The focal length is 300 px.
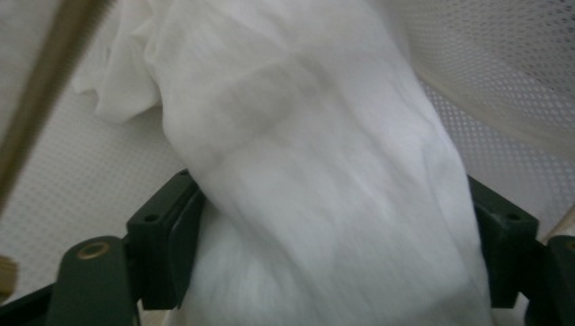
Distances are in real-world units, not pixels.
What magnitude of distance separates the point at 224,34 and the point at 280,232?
5.4cm

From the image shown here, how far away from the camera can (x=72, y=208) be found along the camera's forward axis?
0.14 m

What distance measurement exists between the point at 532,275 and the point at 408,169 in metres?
0.04

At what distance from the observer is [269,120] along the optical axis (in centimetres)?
7.6

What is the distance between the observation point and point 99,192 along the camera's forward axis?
152 millimetres

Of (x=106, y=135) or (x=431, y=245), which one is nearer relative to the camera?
(x=431, y=245)

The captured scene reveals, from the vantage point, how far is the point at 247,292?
6.7 cm

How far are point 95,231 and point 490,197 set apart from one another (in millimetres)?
161

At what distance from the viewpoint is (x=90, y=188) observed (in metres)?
0.15

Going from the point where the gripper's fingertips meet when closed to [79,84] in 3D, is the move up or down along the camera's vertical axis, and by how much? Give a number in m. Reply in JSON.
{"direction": "up", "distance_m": 0.057}

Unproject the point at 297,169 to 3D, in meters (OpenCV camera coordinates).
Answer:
(0.002, 0.001, 0.071)

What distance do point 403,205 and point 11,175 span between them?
178 millimetres

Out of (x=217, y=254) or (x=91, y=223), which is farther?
(x=91, y=223)

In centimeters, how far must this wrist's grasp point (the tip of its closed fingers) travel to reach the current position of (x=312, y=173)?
4.4

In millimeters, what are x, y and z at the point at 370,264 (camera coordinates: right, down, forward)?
(18, 21, 62)

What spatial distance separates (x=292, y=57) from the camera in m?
0.08

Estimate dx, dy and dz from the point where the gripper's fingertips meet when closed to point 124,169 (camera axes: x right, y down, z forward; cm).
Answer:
(-10.0, -0.4, 4.8)

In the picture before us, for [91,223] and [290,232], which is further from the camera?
[91,223]

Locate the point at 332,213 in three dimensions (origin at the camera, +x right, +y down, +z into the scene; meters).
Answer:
(0.010, 0.011, 0.066)

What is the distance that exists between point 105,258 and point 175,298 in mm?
18

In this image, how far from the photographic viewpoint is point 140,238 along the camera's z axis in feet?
0.22

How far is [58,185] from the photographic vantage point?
0.492 ft

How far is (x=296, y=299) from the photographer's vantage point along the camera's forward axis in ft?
0.21

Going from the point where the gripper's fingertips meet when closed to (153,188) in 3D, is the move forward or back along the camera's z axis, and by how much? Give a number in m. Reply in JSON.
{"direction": "forward", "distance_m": 0.045}
